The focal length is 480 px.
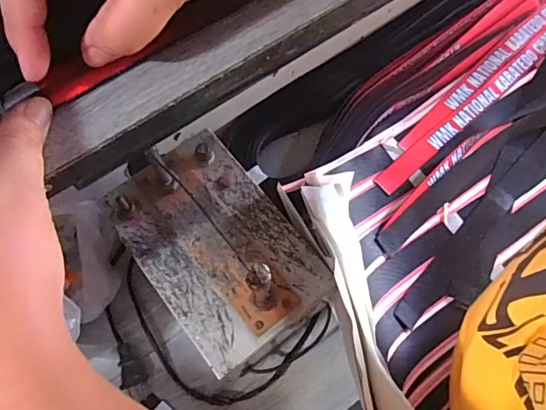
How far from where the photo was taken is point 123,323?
46.9 cm

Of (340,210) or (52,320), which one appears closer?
(52,320)

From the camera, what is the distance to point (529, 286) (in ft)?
0.994

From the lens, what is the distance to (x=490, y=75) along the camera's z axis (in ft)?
1.809

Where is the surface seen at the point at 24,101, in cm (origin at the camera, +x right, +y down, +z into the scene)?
(-11.2, -4.7, 21.5)

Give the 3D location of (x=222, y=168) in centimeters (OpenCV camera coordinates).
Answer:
(-4.3, -3.1, 40.0)

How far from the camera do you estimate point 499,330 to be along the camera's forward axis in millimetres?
330

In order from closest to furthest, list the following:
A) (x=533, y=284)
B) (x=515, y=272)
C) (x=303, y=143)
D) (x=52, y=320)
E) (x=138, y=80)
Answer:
(x=52, y=320), (x=138, y=80), (x=533, y=284), (x=515, y=272), (x=303, y=143)

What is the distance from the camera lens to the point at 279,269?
0.367m

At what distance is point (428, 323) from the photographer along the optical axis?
45.6 centimetres

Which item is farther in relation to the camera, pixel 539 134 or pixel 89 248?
pixel 539 134

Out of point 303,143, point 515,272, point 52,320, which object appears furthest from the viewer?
point 303,143

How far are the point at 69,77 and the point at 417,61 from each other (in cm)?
42.9

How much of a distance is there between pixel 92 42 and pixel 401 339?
14.34 inches

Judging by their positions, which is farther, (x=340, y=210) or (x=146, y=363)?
(x=146, y=363)

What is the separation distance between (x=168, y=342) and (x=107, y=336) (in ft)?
0.188

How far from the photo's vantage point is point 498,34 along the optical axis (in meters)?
0.568

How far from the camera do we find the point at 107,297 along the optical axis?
0.441 metres

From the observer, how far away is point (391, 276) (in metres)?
0.466

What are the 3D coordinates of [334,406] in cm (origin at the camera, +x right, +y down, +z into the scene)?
(5.8, 18.8, 44.4)

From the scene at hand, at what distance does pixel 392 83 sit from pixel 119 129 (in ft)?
1.299

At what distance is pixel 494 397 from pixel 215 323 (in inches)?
8.51

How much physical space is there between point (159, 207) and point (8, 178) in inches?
8.15
